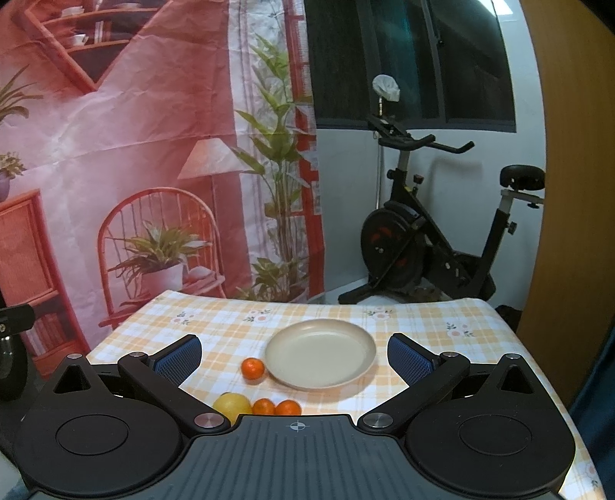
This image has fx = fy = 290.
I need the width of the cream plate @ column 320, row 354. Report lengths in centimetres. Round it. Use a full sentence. The true width of the cream plate @ column 320, row 354 is 20cm.
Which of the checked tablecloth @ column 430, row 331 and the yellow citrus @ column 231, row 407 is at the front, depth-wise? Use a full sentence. Between the checked tablecloth @ column 430, row 331 and the yellow citrus @ column 231, row 407, the lens is nearest to the yellow citrus.
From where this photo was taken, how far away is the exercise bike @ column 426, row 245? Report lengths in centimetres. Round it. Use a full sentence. The exercise bike @ column 426, row 245 sits 134cm from the camera.
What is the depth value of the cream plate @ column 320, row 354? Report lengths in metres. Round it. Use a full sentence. The cream plate @ column 320, row 354 is at a depth of 0.51m.
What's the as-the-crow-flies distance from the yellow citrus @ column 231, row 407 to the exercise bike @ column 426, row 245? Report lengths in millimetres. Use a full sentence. The yellow citrus @ column 231, row 407 and the exercise bike @ column 426, row 245 are 1282mm apart.
